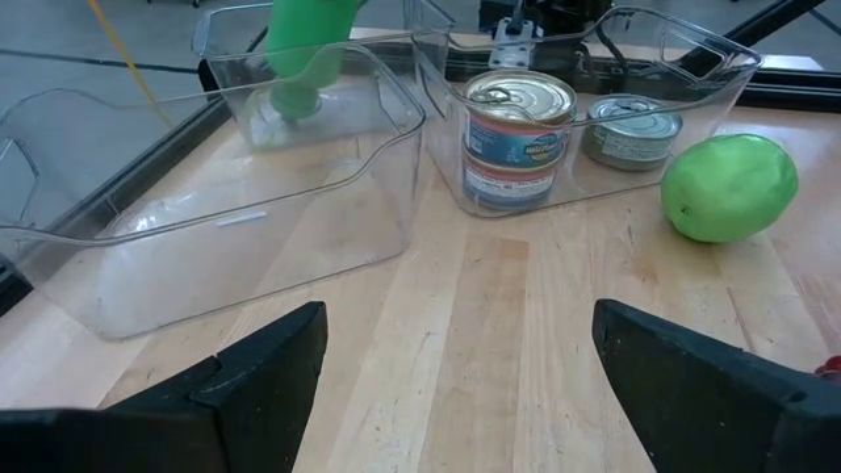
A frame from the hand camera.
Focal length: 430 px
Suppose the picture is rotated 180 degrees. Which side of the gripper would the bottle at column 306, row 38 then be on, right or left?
right

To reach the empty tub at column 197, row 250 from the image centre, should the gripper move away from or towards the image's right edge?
away from

